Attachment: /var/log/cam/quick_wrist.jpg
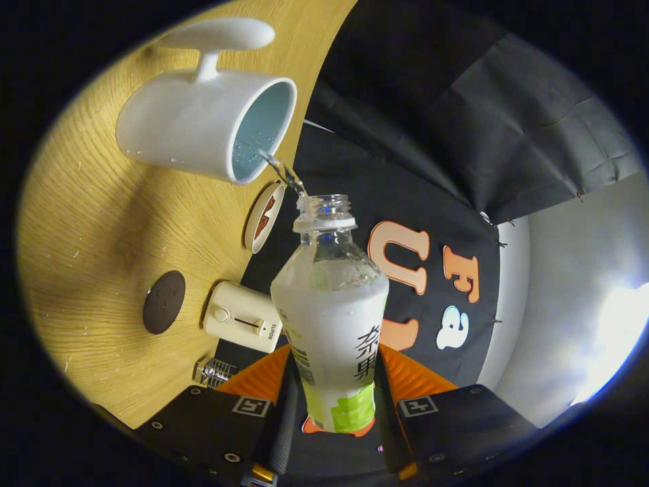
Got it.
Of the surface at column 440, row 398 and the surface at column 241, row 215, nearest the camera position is the surface at column 440, row 398.
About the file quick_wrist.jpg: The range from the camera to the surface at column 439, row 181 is 103 centimeters.
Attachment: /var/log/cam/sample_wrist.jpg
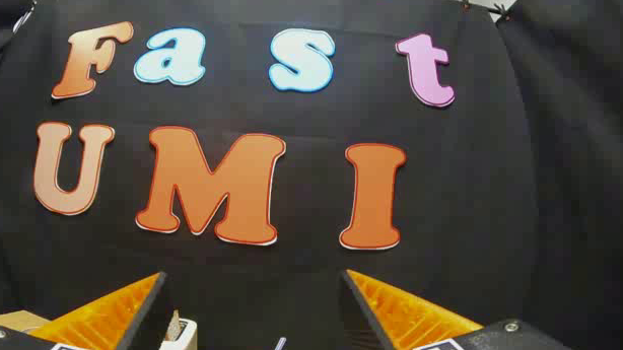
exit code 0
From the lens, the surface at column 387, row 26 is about 93 centimeters away.
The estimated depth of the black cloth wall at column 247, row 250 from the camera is 72 centimeters.
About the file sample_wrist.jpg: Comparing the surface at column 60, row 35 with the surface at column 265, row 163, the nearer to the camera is the surface at column 265, row 163.
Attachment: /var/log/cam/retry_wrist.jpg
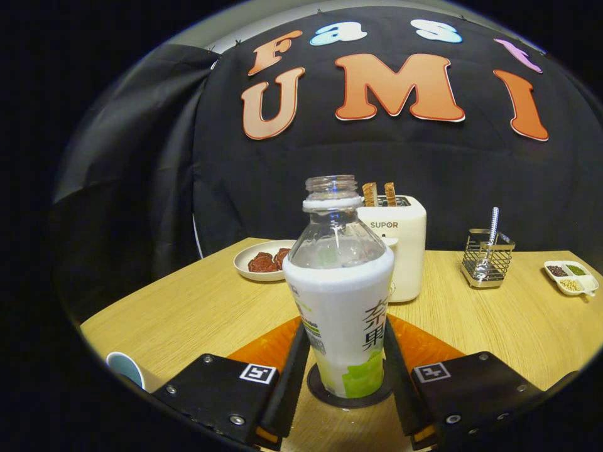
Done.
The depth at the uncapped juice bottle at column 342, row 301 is 8 centimeters.
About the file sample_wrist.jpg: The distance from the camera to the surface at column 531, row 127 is 86 centimeters.
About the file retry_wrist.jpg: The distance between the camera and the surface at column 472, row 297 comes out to 21 centimeters.
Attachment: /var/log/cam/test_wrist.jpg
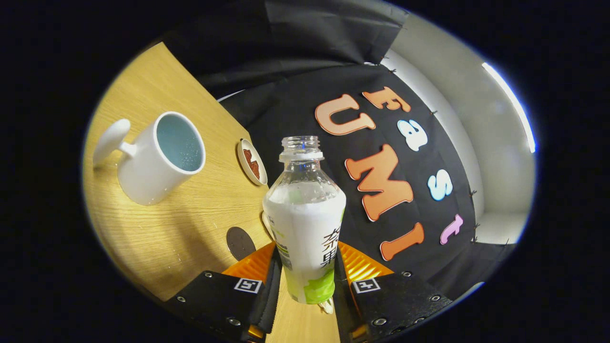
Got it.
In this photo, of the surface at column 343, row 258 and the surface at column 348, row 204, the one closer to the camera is the surface at column 343, row 258.
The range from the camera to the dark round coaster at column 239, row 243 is 23 centimeters.
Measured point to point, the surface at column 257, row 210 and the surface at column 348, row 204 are 41 centimeters apart.
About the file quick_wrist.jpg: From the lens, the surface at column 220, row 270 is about 37 centimeters away.
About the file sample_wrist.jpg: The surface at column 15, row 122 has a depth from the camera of 76 centimeters.
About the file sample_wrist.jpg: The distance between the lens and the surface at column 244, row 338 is 67 centimeters.
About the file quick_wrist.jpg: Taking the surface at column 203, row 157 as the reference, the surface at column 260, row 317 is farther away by 28 centimeters.
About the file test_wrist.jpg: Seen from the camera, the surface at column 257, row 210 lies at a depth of 38 centimeters.
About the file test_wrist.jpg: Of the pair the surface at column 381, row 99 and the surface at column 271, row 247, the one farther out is the surface at column 381, row 99.
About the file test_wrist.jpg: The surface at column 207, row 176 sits 25 centimeters from the camera.
